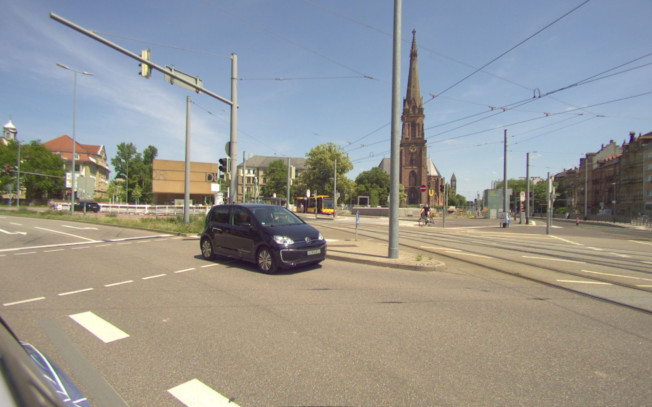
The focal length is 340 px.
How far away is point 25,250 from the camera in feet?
34.4

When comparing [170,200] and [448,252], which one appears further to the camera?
[170,200]

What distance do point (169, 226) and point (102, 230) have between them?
3436 mm

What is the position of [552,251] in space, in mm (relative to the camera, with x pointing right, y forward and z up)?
(7628, 11168, -1575)

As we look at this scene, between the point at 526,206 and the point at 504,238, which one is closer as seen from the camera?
the point at 504,238

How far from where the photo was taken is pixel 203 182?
52.0 m

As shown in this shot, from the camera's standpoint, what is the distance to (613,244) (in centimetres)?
1393

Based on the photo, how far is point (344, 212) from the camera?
7168cm

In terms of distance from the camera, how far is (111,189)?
59.2 metres

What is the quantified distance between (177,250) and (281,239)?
4720mm

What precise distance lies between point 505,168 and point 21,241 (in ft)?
98.8

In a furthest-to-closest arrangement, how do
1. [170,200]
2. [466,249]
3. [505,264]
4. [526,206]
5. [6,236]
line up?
[170,200]
[526,206]
[6,236]
[466,249]
[505,264]

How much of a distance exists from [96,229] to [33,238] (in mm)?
4481

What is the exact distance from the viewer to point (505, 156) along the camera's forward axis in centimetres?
2728

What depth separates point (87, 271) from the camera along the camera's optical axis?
7.43 meters

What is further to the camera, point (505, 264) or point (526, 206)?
point (526, 206)

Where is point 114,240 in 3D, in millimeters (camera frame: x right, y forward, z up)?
(-8107, 13302, -1447)

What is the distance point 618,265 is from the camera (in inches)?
332

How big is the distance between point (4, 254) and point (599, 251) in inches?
721

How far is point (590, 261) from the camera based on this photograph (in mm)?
8955

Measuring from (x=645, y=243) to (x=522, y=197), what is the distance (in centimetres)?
2745

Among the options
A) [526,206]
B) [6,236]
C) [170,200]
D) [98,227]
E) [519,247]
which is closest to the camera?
[519,247]

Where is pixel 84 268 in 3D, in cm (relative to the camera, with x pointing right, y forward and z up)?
(-539, 774, -146)
